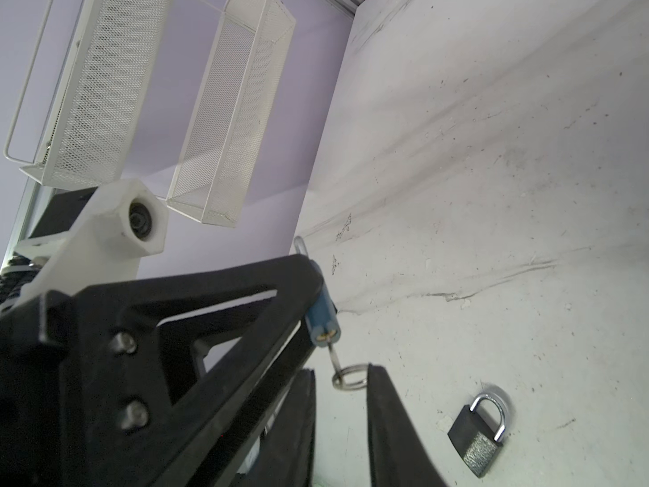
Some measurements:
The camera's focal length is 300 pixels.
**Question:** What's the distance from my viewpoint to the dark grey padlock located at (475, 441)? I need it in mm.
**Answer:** Roughly 219mm from the viewpoint.

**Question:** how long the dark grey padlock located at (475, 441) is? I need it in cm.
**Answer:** It's 5.1cm long.

